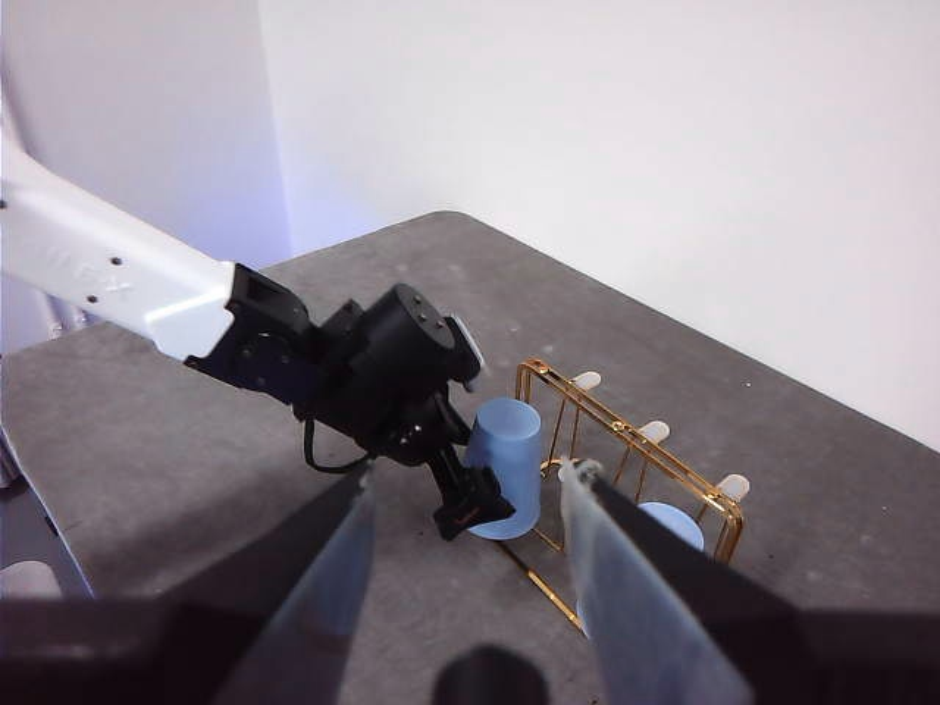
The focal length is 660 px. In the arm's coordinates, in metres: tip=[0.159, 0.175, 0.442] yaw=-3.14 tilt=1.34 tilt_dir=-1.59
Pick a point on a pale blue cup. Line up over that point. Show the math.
Pale blue cup: at (504, 444)
Spot straight below the gripper: below the picture
Gap right in the picture ≈ 0.044 m
Gap up in the picture ≈ 0.307 m
Picture right, in the arm's axes = (cos(yaw), sin(yaw)) = (cos(-3.14), sin(-3.14)) = (-1.000, -0.002)
Picture up, in the arm's axes = (-sin(yaw), cos(yaw)) = (0.002, -1.000)
Move = gap right × picture right + gap up × picture up = 0.044 × (-1.000, -0.002) + 0.307 × (0.002, -1.000) = (-0.043, -0.307) m
Target = tip + move = (0.159, 0.175) + (-0.043, -0.307) = (0.116, -0.132) m
Length of the move = √((-0.043)² + (-0.307)²) = 0.310 m
Lined up already (within 0.02 m)? 0.310 ≥ 0.02, so no
